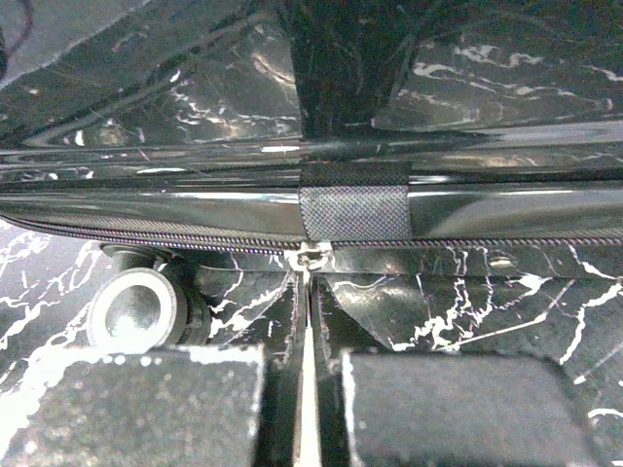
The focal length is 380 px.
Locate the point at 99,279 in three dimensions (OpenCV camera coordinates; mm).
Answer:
(-161, 31, 282)

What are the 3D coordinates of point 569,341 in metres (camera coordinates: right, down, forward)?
(0.133, 0.054, 0.196)

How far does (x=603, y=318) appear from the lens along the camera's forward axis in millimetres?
197

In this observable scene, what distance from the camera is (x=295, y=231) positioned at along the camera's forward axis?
0.373 ft

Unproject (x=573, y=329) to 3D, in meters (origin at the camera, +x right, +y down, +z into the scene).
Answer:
(0.136, 0.048, 0.198)

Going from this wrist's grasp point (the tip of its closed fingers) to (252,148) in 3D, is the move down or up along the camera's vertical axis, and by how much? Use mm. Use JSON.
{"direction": "up", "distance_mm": 47}

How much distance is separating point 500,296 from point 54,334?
30.3 centimetres

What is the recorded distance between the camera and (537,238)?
104 mm

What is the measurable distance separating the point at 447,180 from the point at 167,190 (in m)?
0.082

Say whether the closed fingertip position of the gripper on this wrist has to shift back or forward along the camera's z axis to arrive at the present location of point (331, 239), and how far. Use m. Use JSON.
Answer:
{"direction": "back", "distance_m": 0.037}

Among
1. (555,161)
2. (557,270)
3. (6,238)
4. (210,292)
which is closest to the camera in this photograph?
(555,161)

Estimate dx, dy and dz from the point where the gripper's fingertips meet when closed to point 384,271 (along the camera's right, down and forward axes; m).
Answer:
(0.043, 0.001, 0.079)

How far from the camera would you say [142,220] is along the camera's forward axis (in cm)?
12.2

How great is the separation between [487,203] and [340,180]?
0.131 feet

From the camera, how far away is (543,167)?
0.328 feet

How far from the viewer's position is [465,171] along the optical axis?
103 millimetres

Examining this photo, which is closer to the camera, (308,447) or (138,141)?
(138,141)

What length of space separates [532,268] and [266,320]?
0.539 feet

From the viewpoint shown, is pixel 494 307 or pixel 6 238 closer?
pixel 494 307

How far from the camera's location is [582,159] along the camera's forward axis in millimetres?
99

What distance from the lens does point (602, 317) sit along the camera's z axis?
7.75 inches

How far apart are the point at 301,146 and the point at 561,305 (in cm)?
17.3

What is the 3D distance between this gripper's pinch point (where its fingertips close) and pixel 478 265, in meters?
0.108

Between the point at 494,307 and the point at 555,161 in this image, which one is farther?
the point at 494,307

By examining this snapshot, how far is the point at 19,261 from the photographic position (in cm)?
30.8

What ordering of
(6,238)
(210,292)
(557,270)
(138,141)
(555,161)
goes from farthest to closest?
(6,238)
(210,292)
(557,270)
(138,141)
(555,161)

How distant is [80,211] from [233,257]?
124 millimetres
